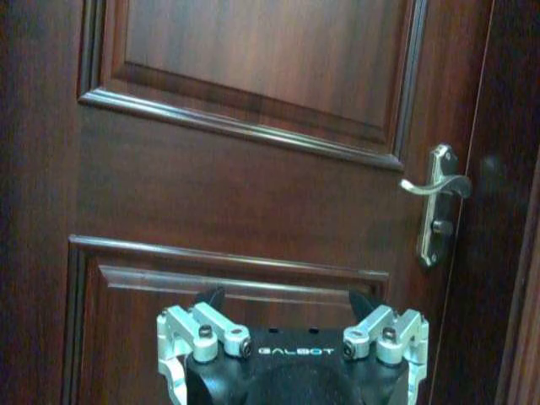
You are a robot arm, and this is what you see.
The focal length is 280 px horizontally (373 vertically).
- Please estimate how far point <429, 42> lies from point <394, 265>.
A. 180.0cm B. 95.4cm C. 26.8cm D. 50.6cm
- C.
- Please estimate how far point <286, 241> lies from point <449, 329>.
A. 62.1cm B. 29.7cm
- B.
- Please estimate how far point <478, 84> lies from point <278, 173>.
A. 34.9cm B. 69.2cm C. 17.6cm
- A.
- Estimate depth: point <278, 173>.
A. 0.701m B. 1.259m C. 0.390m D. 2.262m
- C.
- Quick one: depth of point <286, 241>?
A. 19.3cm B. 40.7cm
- B.
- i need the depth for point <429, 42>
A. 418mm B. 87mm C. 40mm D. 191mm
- A.
